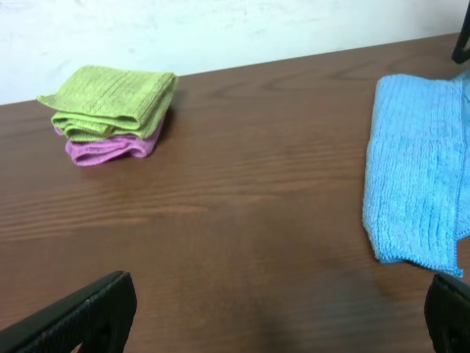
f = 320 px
[INFO] jaw tip to the cloth at (458, 176) distance (cm): 27.9
